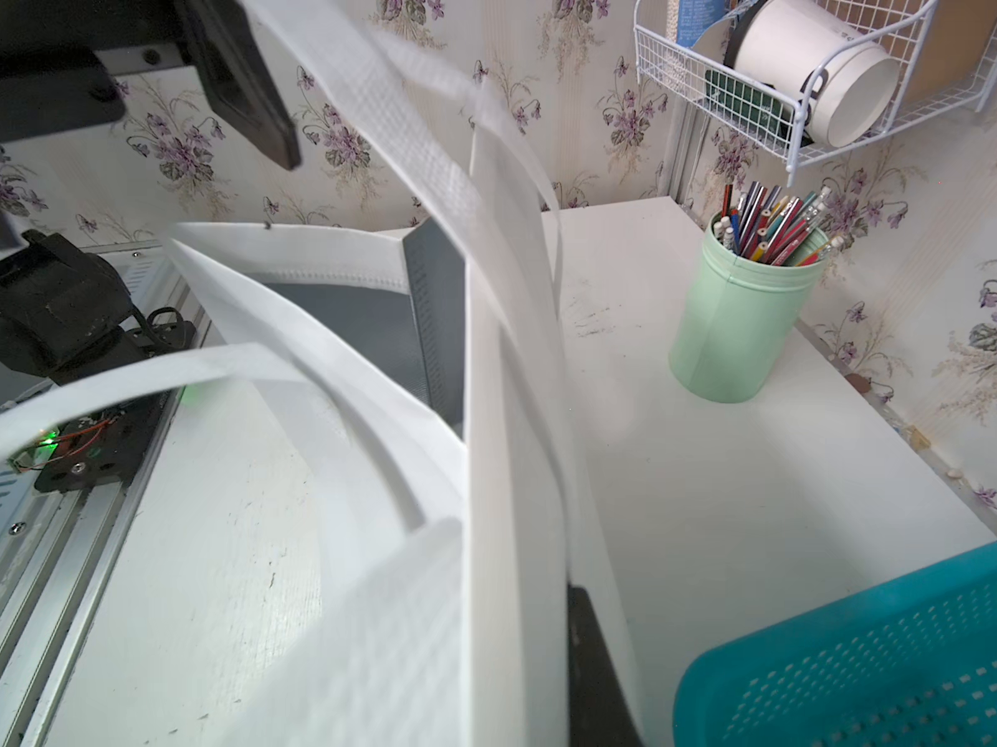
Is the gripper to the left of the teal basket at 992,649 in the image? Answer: yes
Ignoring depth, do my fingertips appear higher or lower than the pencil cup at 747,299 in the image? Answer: In the image, the fingertips appear lower than the pencil cup at 747,299.
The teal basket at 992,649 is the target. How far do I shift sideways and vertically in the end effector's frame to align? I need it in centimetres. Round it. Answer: Shift 31 centimetres to the right and 21 centimetres down.
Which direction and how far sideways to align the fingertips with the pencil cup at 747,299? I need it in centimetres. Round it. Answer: Estimate: 17 centimetres to the right.
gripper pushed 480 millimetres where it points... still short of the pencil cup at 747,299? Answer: no
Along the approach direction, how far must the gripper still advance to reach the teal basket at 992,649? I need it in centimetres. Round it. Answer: About 12 centimetres along the axis.
